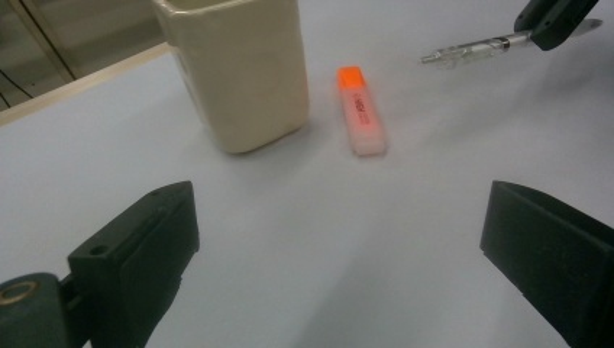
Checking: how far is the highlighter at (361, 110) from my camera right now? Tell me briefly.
0.251 metres from the camera.
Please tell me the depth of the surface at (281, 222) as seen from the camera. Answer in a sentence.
The depth is 0.199 metres.
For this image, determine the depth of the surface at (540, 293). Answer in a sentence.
The depth is 0.072 metres.
